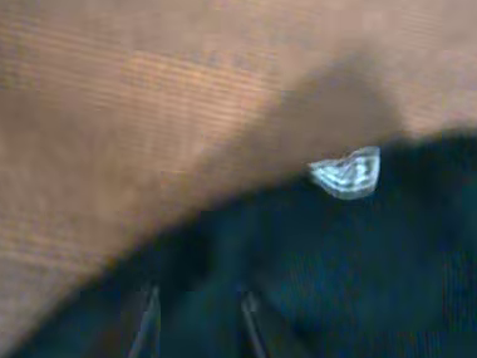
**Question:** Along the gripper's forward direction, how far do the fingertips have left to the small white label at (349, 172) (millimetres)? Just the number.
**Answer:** 38

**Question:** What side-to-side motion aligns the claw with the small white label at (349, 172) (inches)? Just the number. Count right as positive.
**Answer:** 1.8

